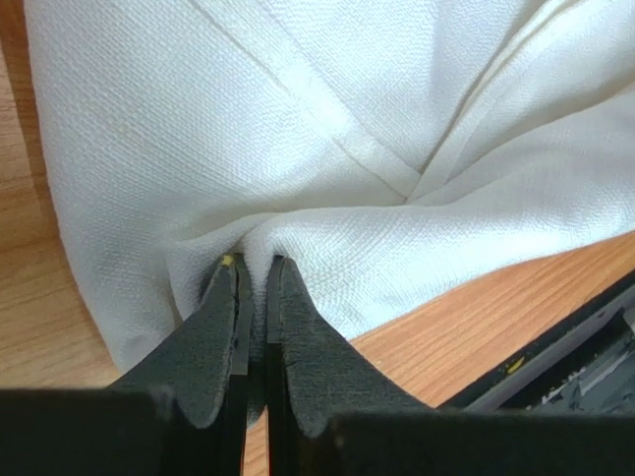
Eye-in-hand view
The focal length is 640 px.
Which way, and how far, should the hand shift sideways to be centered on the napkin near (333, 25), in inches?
right by 0.7 in
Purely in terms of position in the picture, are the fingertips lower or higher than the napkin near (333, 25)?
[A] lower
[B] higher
[A]
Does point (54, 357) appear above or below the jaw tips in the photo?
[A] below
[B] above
[A]
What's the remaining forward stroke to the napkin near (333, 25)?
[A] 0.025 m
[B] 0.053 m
[B]
